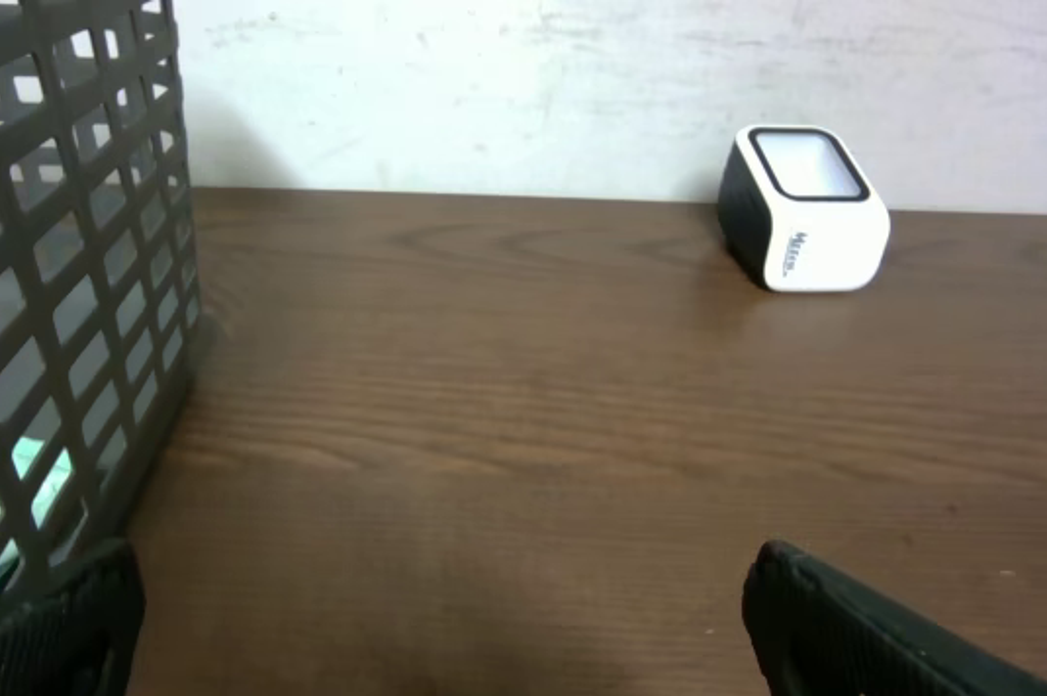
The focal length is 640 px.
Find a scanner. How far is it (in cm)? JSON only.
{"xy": [803, 206], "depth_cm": 43.6}
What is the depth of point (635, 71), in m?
0.528
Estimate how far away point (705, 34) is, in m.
0.511
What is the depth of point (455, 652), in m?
0.239
